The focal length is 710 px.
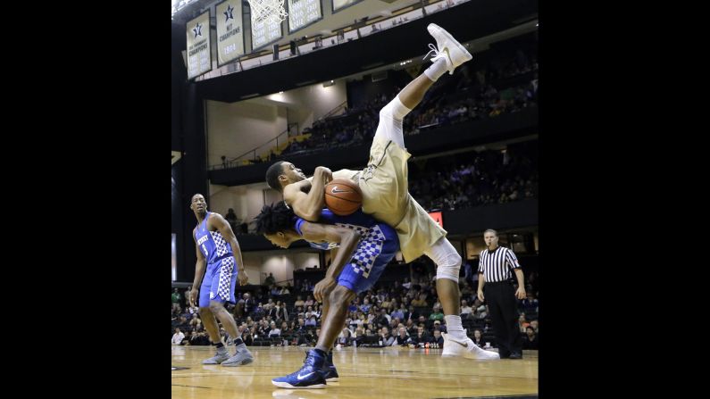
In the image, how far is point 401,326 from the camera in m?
13.0

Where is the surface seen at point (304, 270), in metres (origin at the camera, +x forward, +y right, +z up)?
(24.56, -1.74, -2.46)

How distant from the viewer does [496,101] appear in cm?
1992

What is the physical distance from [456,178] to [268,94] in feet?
24.7

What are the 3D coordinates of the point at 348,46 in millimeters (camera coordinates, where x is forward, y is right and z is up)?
(20641, -183, 4469)

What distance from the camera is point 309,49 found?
2164 cm

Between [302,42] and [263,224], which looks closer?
[263,224]

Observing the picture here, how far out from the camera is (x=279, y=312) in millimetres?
17359

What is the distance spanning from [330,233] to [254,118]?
77.2 ft

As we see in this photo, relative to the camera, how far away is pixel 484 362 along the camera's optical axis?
6.39 metres

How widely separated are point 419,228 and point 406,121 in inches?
719

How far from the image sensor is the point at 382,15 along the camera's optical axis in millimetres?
20000

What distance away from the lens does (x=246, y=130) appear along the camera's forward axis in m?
26.5

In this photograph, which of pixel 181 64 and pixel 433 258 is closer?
pixel 433 258

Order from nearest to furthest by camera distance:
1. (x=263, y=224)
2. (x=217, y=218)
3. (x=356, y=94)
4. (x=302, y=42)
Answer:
(x=263, y=224), (x=217, y=218), (x=302, y=42), (x=356, y=94)

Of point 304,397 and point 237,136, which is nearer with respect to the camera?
point 304,397

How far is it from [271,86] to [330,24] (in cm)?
488

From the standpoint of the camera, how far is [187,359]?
8477 mm

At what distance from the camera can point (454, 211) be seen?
62.6ft

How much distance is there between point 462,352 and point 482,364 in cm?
143

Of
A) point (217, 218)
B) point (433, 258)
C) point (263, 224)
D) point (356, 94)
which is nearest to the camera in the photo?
point (263, 224)

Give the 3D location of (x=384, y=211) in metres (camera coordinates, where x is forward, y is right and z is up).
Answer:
(3.97, 0.17, -0.07)

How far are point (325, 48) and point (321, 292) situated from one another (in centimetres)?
1796
